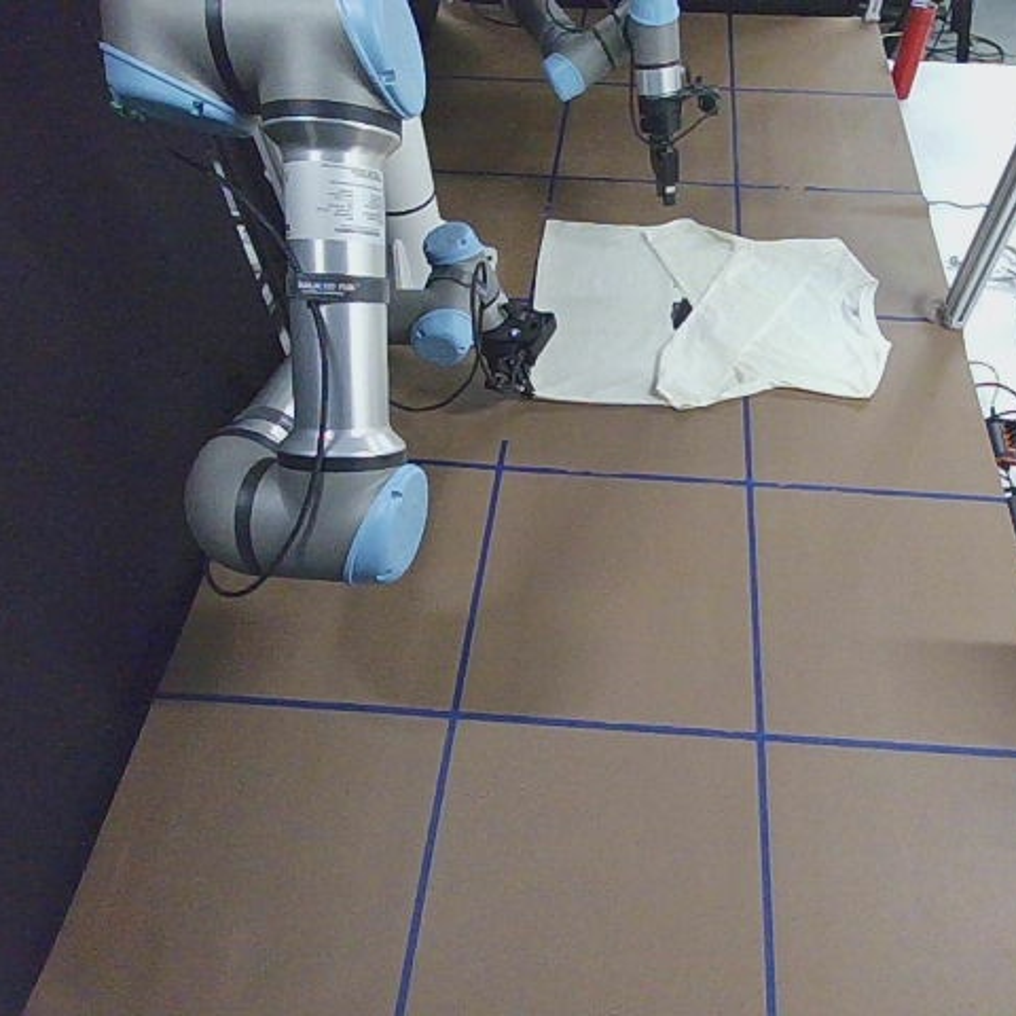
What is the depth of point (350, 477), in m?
0.694
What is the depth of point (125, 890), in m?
0.904
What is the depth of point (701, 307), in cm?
145.5
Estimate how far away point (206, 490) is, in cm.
72.5
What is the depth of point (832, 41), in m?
2.069
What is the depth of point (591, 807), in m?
0.956
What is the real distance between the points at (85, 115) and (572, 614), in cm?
83.1
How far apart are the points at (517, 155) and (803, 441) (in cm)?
97.9
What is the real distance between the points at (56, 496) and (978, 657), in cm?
116.7
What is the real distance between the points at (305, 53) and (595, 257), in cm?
96.3
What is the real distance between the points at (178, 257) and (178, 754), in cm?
66.3
